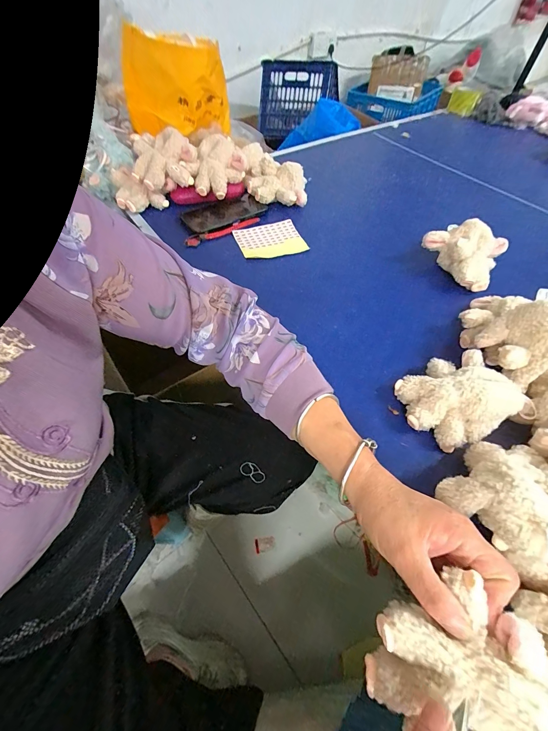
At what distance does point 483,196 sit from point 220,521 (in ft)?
3.257

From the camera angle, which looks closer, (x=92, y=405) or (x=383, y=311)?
(x=92, y=405)

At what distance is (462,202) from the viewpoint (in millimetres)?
692

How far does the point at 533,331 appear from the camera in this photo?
0.355 m

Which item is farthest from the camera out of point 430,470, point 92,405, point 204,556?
point 204,556

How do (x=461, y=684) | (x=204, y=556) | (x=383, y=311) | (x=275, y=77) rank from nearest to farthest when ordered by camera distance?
(x=461, y=684) < (x=383, y=311) < (x=204, y=556) < (x=275, y=77)

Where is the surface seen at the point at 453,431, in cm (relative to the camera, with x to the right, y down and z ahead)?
(19.4, 7.2, 33.4)

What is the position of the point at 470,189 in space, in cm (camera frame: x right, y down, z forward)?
(46.3, -41.4, 72.7)

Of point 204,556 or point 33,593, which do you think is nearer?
point 33,593

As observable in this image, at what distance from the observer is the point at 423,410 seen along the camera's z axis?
1.133 ft

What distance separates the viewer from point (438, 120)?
948 mm

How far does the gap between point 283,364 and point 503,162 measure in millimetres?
913

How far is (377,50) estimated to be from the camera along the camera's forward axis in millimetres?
1547

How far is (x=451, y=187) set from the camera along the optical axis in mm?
737

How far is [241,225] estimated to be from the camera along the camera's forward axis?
0.592 metres

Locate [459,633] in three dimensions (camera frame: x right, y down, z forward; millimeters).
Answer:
(124, 179, 206)

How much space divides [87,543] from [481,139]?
51.37 inches

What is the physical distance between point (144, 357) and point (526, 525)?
64.2cm

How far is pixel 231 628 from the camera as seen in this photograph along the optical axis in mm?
664

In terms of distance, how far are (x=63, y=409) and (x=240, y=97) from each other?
5.492ft

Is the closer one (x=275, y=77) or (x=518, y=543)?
(x=518, y=543)

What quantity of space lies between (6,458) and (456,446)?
1.351ft

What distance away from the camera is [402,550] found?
230mm
